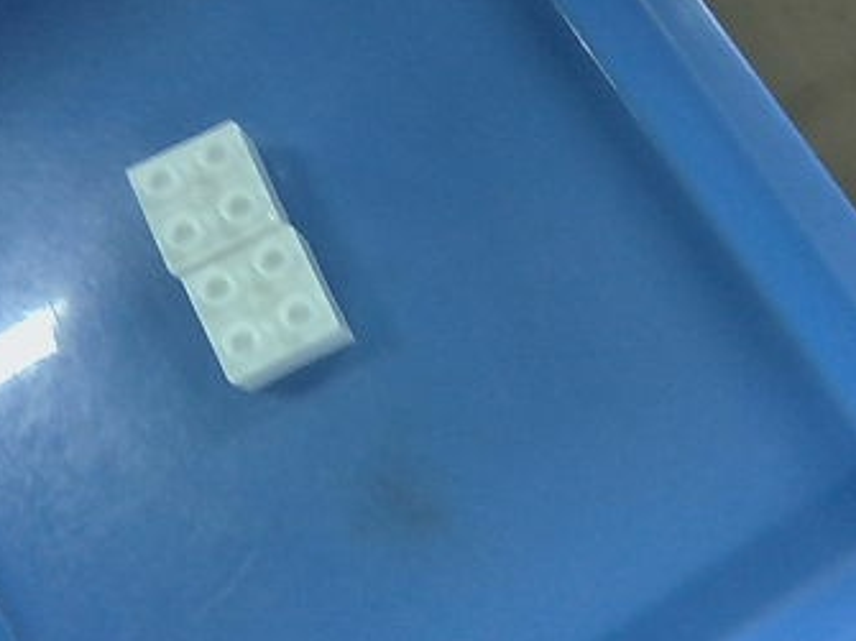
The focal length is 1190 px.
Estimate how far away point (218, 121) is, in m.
0.338
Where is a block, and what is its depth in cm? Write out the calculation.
Pixel: (261, 297)
Endpoints: (235, 248), (295, 369)
Size in pixels = √((295 − 235)² + (369 − 248)²) = 135 px
True size ≈ 3.5 cm
Depth = focal length × true size / size in pixels = 1190 × 3.5 / 135 = 30.9 cm
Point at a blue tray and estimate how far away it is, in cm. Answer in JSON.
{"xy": [647, 481], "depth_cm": 31.2}
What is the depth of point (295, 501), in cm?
31.8
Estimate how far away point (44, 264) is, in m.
0.334
